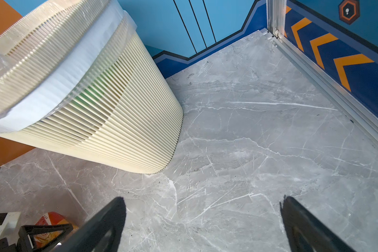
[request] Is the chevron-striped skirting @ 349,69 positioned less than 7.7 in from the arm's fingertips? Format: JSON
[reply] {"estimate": false}
